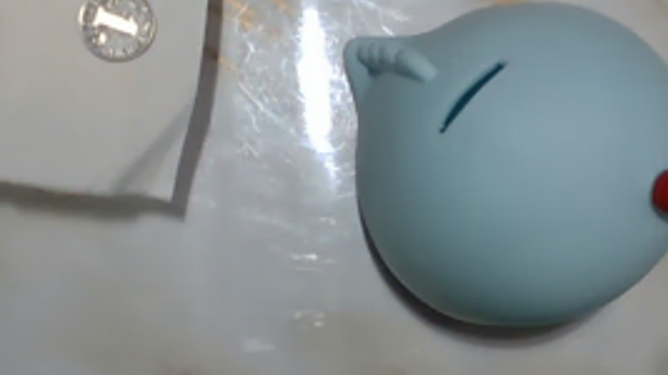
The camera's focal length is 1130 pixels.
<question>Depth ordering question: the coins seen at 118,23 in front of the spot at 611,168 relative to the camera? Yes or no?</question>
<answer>No</answer>
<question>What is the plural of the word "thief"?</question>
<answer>The plural of "thief" is "thieves".</answer>
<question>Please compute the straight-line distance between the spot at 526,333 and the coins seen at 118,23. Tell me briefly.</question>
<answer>Roughly 0.186m.</answer>
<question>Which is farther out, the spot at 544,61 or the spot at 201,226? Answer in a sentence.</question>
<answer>That would be the spot at 201,226.</answer>
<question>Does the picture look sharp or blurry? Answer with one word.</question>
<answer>Blurry</answer>
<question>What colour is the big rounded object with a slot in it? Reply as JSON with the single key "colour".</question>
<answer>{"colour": "light blue"}</answer>
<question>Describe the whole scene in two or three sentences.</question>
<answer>A large rounded object with a narrow slot, which looks like a money bank, rests on a shiny surface and runs off the right side of the view. On the left, a coin lies on a pale sheet that looks like paper.</answer>
